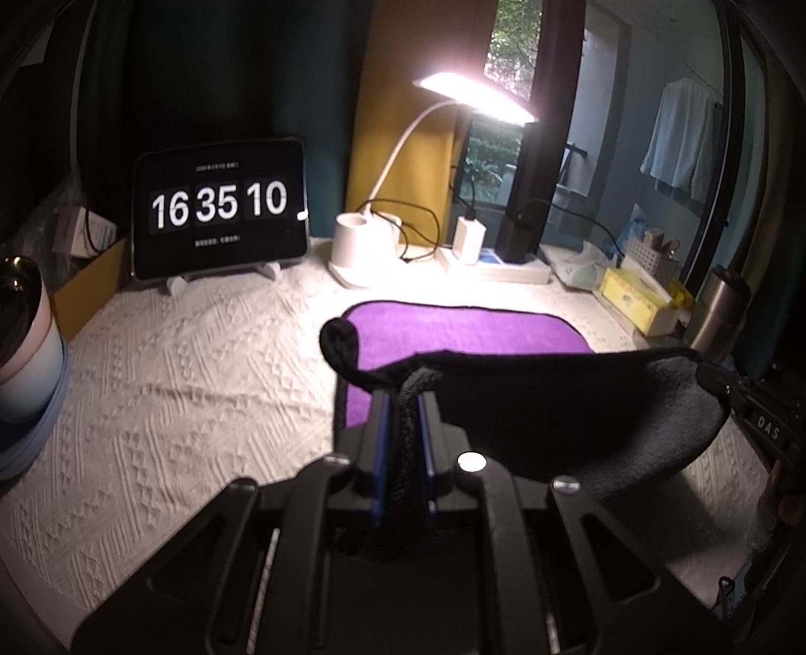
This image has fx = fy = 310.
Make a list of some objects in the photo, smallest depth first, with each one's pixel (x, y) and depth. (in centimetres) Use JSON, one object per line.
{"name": "white tablet stand", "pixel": [175, 285], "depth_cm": 30.5}
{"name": "black tablet", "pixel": [198, 209], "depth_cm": 31.7}
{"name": "yellow tissue box", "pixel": [634, 293], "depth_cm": 35.7}
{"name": "white desk lamp", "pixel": [363, 254], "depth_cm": 38.9}
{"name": "white power adapter", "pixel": [469, 234], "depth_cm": 40.8}
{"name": "white power strip", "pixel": [489, 267], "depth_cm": 44.5}
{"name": "white plastic basket", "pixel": [631, 248], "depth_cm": 48.0}

